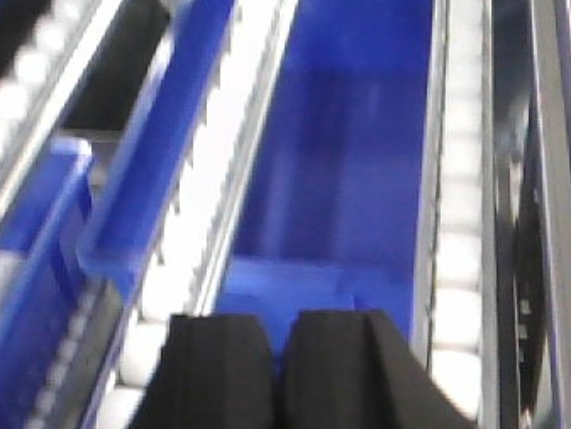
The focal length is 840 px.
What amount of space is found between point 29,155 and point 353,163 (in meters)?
0.464

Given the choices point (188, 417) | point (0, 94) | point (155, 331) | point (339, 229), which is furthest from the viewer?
point (339, 229)

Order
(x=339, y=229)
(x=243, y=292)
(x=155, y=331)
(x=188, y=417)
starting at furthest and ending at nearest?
(x=339, y=229) → (x=243, y=292) → (x=155, y=331) → (x=188, y=417)

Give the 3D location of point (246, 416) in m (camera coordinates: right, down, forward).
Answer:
(-0.004, 0.022, 0.093)

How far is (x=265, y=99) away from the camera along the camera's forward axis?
0.535 meters

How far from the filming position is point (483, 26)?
53.8cm

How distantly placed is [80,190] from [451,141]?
2.061ft

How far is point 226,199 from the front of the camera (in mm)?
470

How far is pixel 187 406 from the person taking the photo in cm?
9.3

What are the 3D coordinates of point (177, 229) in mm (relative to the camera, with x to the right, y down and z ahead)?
(-59, 8, 454)

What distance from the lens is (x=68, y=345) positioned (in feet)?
3.343

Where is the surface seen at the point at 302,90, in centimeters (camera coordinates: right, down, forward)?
(2.0, -15.0, 100.6)

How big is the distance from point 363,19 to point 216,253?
587mm

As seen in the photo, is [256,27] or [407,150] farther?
[407,150]

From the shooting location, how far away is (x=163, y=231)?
0.458m

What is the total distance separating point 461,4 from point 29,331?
604mm

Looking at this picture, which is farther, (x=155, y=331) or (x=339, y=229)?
(x=339, y=229)

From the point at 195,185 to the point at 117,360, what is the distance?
0.111m

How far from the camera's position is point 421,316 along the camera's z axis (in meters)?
0.405

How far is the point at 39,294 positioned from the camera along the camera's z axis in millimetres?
935

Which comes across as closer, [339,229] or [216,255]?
[216,255]

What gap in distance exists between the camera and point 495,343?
40.7 centimetres

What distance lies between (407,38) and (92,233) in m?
0.460
